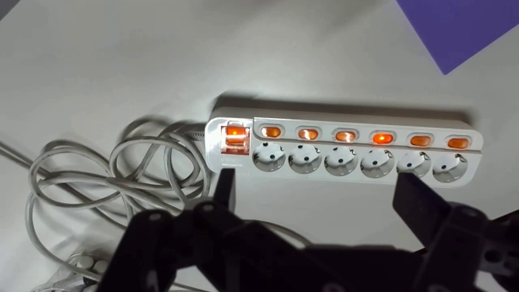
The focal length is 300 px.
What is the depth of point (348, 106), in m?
0.358
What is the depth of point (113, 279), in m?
0.079
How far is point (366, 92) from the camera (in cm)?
35.0
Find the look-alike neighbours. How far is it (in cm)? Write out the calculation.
Position in the image: (420, 141)
Edge pixels: (410, 140), (431, 141)
Size in the image = sqrt((431 - 410)^2 + (141 - 140)^2) = 21 px
Real size: about 2.3 cm
Distance from the camera = focal length * real size / size in the image = 300 * 2.3 / 21 = 32.9 cm
